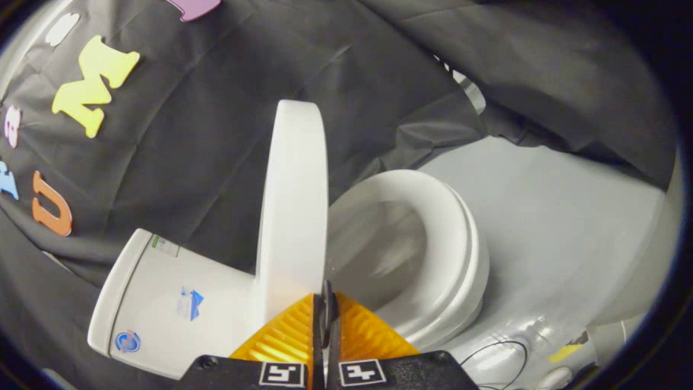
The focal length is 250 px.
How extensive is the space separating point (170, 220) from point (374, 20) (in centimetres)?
116.9

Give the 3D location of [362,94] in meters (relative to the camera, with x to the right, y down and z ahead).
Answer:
(0.066, -0.436, 0.858)

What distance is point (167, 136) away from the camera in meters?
0.66

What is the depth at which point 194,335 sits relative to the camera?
291 millimetres

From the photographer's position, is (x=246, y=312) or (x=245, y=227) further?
(x=245, y=227)

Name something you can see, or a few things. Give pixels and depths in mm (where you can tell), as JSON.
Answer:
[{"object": "toilet lid", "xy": [292, 201]}, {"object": "cistern", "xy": [165, 308], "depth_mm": 292}, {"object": "seat", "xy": [438, 255], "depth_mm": 271}]

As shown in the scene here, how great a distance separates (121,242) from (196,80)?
0.86 metres

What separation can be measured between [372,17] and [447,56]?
29.9 cm

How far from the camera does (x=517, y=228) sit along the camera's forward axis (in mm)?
493

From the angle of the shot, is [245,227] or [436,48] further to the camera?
[245,227]

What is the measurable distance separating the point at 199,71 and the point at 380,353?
35.69 inches

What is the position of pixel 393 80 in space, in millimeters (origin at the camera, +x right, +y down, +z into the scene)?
(188, -490, 817)

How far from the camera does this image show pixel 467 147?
32.76 inches

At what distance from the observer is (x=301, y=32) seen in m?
0.65

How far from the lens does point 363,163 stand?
1.03 m

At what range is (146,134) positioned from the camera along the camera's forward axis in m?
0.62

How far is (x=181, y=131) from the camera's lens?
681mm

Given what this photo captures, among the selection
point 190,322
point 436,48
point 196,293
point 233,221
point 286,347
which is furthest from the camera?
point 233,221
